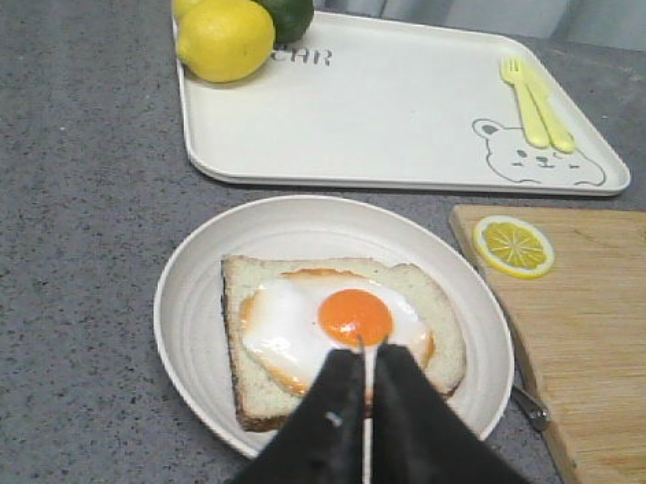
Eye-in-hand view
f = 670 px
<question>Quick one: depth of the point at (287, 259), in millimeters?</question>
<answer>about 415 mm</answer>
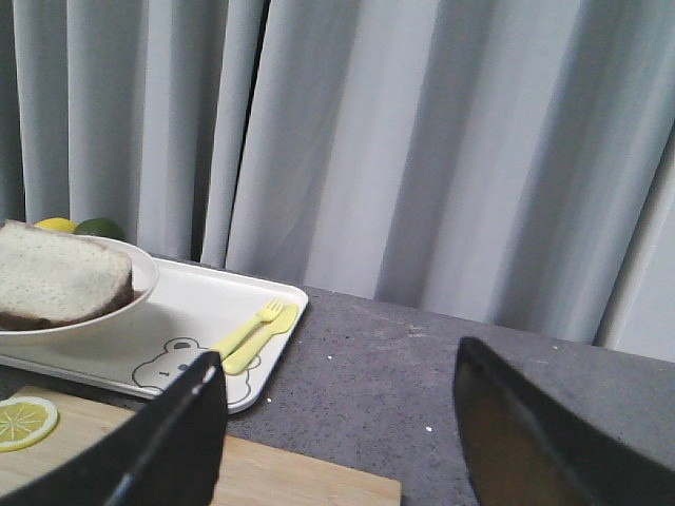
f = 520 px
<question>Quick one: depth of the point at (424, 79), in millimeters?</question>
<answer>about 625 mm</answer>
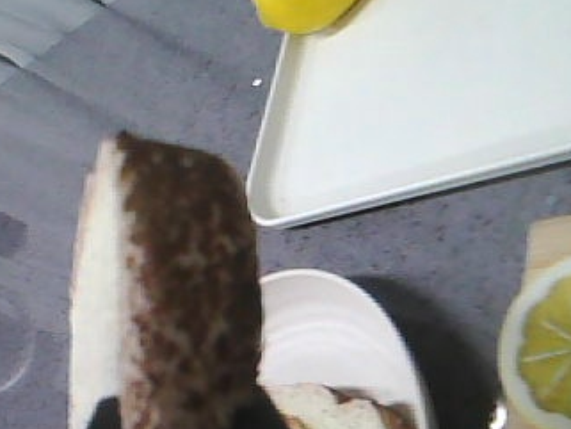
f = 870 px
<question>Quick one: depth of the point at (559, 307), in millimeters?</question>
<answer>about 284 mm</answer>
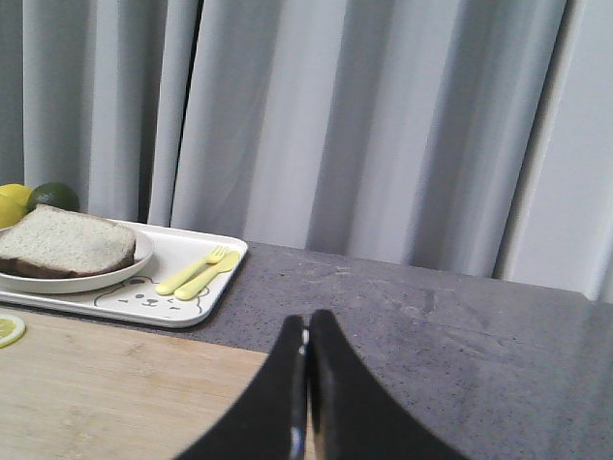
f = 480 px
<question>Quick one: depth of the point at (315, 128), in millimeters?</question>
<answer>about 709 mm</answer>
